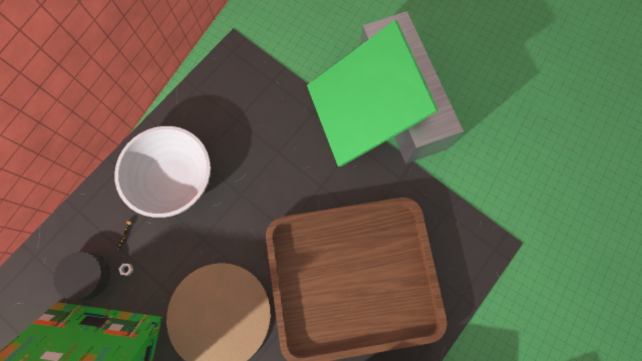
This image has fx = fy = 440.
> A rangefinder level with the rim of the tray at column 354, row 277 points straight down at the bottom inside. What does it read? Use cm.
1.2
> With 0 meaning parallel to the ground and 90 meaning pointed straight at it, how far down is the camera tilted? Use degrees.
75
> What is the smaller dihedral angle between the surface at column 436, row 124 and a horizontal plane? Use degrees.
0
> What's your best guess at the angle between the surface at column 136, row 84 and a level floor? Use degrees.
90
